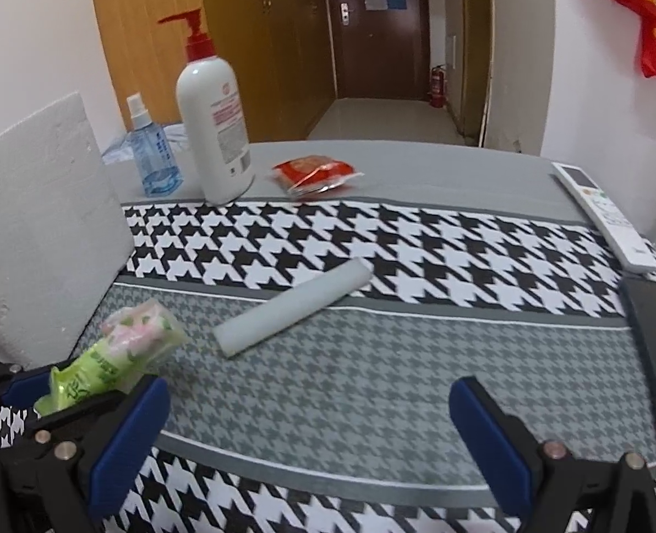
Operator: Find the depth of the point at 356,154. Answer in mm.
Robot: Roughly 391 mm.
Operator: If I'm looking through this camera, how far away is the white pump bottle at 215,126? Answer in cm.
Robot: Roughly 27.7 cm.
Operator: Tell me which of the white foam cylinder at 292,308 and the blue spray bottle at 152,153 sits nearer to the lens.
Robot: The white foam cylinder.
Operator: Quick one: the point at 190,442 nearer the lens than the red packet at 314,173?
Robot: Yes.
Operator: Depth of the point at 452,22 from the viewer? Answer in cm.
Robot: Roughly 227.9 cm.
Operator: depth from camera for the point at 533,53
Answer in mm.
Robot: Roughly 937 mm.
